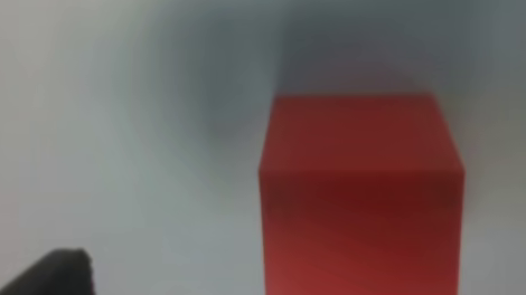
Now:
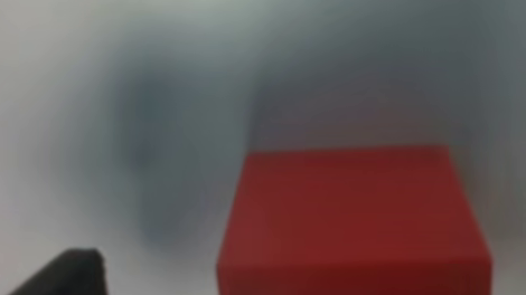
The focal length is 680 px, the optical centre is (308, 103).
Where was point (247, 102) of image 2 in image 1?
[276, 66]
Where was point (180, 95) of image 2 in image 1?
[224, 59]
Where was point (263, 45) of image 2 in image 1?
[290, 22]
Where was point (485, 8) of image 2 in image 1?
out of view
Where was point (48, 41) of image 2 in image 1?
[123, 14]
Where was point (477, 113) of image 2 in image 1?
[456, 80]
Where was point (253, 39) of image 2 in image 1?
[283, 17]
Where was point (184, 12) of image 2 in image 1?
out of view
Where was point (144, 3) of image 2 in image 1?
out of view
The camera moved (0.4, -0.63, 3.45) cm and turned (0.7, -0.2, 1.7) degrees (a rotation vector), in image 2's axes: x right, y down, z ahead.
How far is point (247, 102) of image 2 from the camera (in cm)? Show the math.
In image 1: (276, 66)
Lens distortion: small
Corrected for the turn = (276, 66) rotated by (-0.7, 0.2, -1.7) degrees = (277, 75)
Disparity in x = 277 - 247 = 30 px
Pixels from centre = 277 - 308 = -31 px
Depth = (focal length × move right - pixels from centre × move ahead) / disparity = (680 × 0.4 - (-31) × 3.45) / 30 = (272 - (-106.95)) / 30 = 378.95 / 30 = 12.6 cm
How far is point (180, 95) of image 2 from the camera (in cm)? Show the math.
In image 1: (224, 59)
Lens distortion: small
Corrected for the turn = (224, 59) rotated by (-0.7, 0.2, -1.7) degrees = (225, 70)
Disparity in x = 225 - 180 = 45 px
Pixels from centre = 225 - 308 = -83 px
Depth = (focal length × move right - pixels from centre × move ahead) / disparity = (680 × 0.4 - (-83) × 3.45) / 45 = (272 - (-286.35)) / 45 = 558.35 / 45 = 12.4 cm
